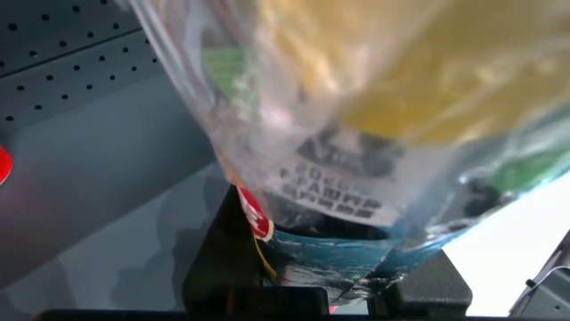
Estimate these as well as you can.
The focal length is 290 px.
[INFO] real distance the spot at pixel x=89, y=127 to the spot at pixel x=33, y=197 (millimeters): 79
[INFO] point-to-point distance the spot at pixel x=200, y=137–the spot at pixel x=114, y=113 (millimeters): 94
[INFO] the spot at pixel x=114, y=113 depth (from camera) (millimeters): 293
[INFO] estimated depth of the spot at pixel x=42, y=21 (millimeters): 247
